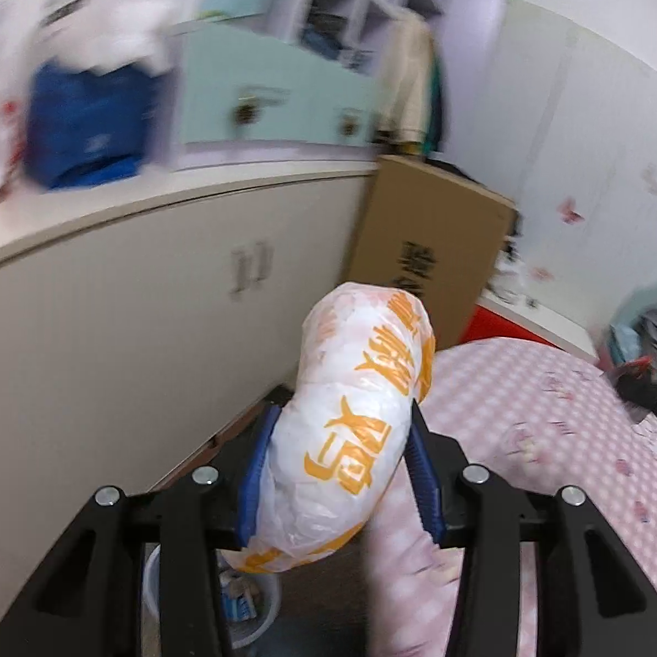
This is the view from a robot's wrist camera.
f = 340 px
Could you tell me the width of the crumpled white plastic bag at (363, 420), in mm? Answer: 39 millimetres
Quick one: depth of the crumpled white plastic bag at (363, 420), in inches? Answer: 3.6 inches
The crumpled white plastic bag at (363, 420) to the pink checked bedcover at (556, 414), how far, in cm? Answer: 35.1 centimetres
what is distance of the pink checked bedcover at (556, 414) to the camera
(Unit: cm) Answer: 32.7 centimetres
